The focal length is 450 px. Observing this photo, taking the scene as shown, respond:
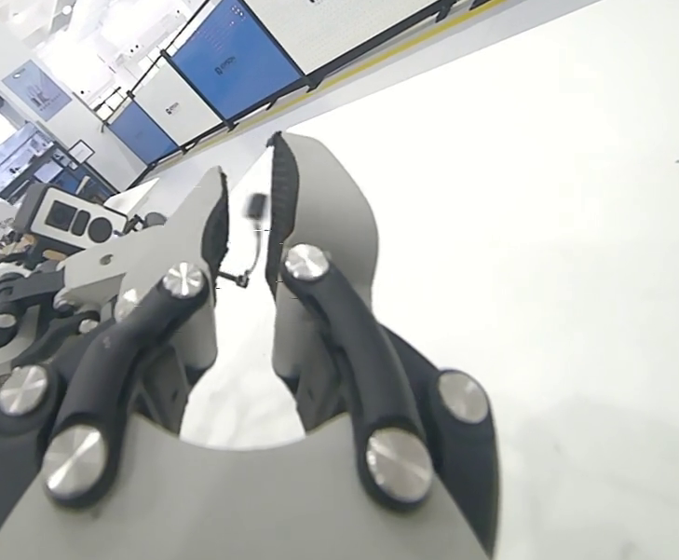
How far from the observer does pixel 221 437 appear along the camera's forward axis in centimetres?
32.8

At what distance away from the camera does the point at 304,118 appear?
2.527 m

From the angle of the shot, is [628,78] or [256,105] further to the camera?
[256,105]

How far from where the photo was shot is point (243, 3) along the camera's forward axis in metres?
2.487

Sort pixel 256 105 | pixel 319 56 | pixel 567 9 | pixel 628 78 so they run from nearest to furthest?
pixel 628 78 < pixel 567 9 < pixel 319 56 < pixel 256 105

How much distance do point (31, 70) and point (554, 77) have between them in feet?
18.651

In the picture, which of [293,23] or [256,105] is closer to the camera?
[293,23]

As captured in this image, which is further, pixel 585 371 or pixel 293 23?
pixel 293 23

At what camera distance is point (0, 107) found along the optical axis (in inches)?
155.02

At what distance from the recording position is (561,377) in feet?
0.732

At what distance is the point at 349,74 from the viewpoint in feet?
8.206

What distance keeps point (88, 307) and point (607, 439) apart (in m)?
0.231

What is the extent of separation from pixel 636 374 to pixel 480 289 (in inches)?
3.19

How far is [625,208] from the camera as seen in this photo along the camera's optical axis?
0.250 metres

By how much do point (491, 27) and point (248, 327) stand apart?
1.980 meters

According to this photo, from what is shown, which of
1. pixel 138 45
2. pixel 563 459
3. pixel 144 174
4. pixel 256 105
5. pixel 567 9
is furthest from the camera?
pixel 138 45

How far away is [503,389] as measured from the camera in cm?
23.4

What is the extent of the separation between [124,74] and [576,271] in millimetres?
7840

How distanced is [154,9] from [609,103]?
26.288ft

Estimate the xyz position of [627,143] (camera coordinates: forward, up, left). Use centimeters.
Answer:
(27.1, 8.4, -16.4)

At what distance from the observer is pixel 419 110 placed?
0.441m

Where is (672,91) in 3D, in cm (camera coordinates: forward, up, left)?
(27.2, 11.6, -19.4)

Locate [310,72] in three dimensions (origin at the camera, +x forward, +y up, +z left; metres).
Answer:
(2.822, 1.515, 0.174)
